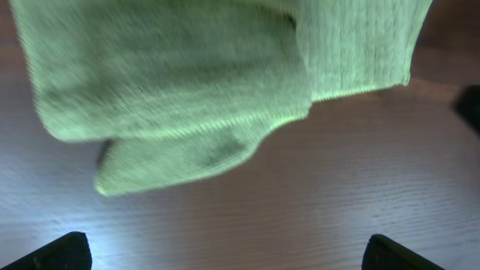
(1) Tell me how to nudge the arm so it's aiming right at the lime-green cloth near [181, 62]. (Unit: inches) Tell me briefly.
Solution: Adjust 0.9in left and 1.5in up.
(2) What's the z-distance of the lime-green cloth near [181, 62] from the camera in inches? Tell me briefly.
Solution: Roughly 6.5in from the viewpoint.
